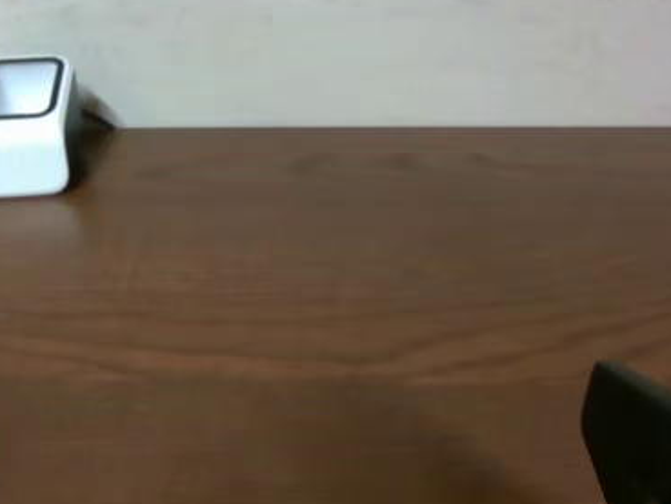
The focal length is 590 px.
**What's the fingertip-to-target distance if the target is the white barcode scanner @ [20, 119], in cm? A rough figure will do.**
44 cm.

